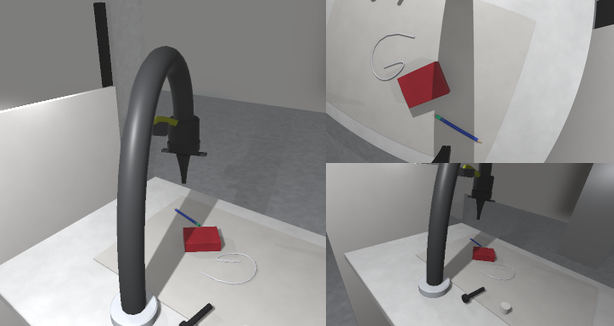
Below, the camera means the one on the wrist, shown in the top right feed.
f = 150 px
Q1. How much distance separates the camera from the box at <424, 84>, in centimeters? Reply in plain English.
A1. The z-distance from the camera to the box at <424, 84> is 26.4 centimeters.

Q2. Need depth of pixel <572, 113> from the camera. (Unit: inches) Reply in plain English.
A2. From the viewpoint of this photo, pixel <572, 113> is 19.1 inches away.

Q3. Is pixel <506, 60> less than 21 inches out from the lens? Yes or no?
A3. Yes

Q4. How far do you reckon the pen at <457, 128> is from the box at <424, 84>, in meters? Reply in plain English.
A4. A straight line from the pen at <457, 128> to the box at <424, 84> would be 0.112 meters long.

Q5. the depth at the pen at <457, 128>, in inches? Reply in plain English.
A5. Measured from the camera, the pen at <457, 128> is 11.5 inches away.

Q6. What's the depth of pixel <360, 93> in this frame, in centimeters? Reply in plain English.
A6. The camera is separated from pixel <360, 93> by 29.8 centimeters.

